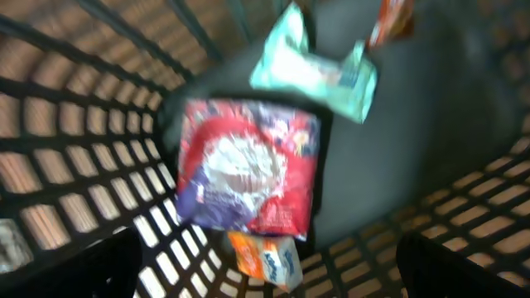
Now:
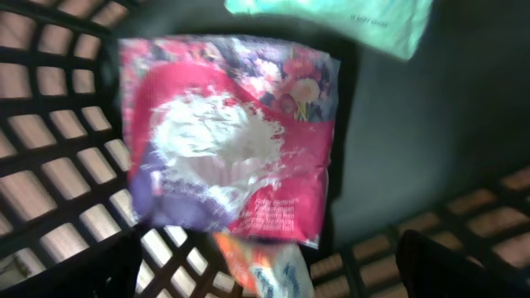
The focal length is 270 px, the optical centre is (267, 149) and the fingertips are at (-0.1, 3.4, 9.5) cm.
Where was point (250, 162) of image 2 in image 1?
[267, 179]
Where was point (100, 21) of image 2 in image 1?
[167, 86]
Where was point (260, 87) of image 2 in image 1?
[274, 134]
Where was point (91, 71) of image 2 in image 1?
[152, 118]
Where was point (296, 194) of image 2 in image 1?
[293, 202]
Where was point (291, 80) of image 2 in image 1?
[293, 131]
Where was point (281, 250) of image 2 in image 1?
[283, 239]
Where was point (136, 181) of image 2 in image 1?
[184, 193]
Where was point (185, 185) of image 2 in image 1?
[222, 194]
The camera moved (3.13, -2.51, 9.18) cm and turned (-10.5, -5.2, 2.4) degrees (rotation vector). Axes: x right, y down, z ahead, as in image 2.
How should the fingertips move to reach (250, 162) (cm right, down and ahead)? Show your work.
Same point in image 1: (267, 179)
Lens distortion: small
Corrected for the turn = (267, 179) rotated by (10.5, 5.2, -2.4) degrees = (292, 129)
Disparity in x = 292 - 250 = 42 px
Pixels from centre = 292 - 267 = 25 px
Depth = (focal length * move right - pixels from centre * move ahead) / disparity = (270 * 3.13 - 25 * 9.18) / 42 = (845.1 - 229.5) / 42 = 615.6 / 42 = 14.7 cm
Right of the camera = (x - centre x) * depth / focal length = (250 - 267) * 14.7 / 270 = -0.9 cm
Down from the camera = (y - centre y) * depth / focal length = (162 - 149) * 14.7 / 270 = 0.7 cm
From the fingertips = (right, down, depth) - fingertips = (-0.9, 0.7, 14.7) - (-0.1, 3.4, 9.5) = (-0.8, -2.7, 5.2) cm
Between the fingers? no
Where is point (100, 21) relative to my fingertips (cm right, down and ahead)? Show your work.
Same point in image 1: (167, 86)
Lens distortion: small
Corrected for the turn = (167, 86) rotated by (10.5, 5.2, -2.4) degrees = (185, 38)
Disparity in x = 185 - 100 = 85 px
Pixels from centre = 185 - 267 = -82 px
Depth = (focal length * move right - pixels from centre * move ahead) / disparity = (270 * 3.13 - (-82) * 9.18) / 85 = (845.1 - (-752.76)) / 85 = 1597.86 / 85 = 18.8 cm
Right of the camera: about -11.8 cm
Down from the camera: about -9.0 cm
From the fingertips = (right, down, depth) - fingertips = (-11.8, -9.0, 18.8) - (-0.1, 3.4, 9.5) = (-11.7, -12.4, 9.3) cm
Between the fingers? no
